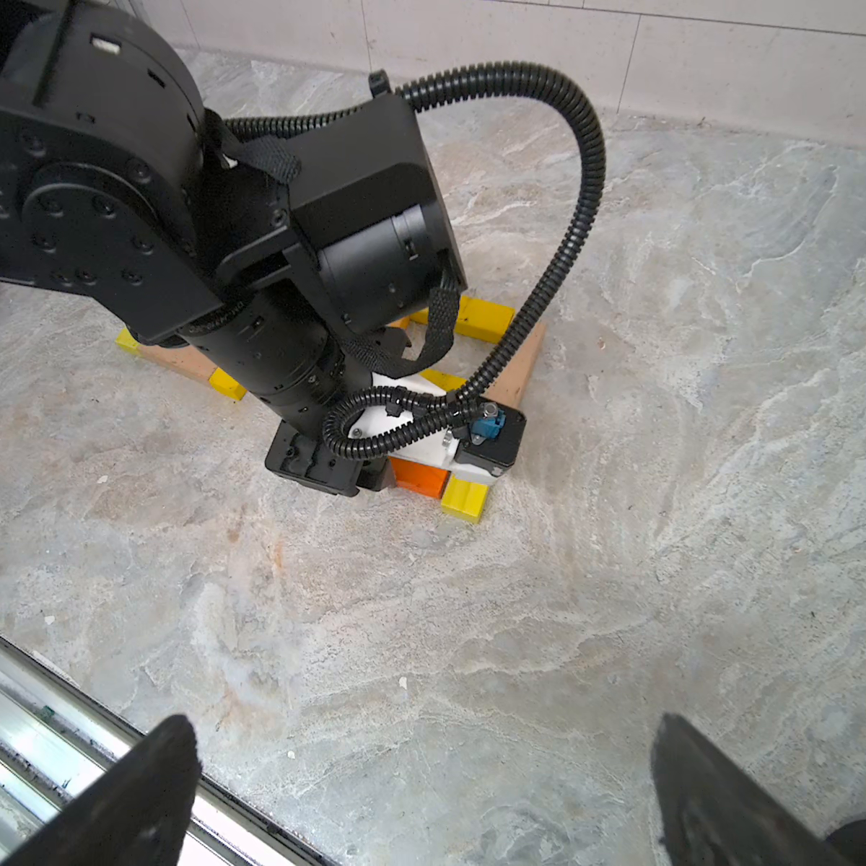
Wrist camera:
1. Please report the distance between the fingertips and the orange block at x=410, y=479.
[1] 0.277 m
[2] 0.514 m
1
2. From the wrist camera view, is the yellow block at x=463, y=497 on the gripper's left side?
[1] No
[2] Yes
1
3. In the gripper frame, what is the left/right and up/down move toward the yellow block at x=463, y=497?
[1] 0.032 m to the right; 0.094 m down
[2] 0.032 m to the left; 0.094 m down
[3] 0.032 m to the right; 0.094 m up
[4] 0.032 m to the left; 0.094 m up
1
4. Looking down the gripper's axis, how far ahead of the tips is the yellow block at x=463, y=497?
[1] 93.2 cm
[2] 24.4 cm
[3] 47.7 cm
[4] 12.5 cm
2
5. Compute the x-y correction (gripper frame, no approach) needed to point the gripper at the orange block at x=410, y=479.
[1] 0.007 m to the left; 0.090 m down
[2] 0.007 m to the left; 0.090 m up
1
